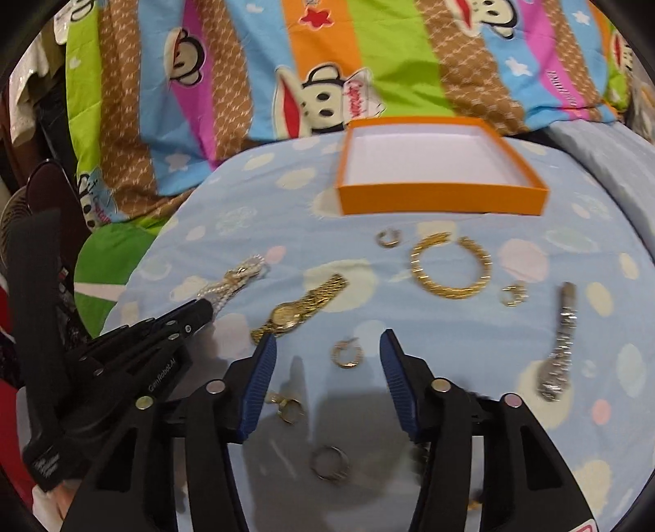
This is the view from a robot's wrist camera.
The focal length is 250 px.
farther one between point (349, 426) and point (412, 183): Point (412, 183)
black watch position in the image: Not in the image
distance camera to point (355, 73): 36.7 centimetres
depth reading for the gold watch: 17.6 centimetres
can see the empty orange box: Yes
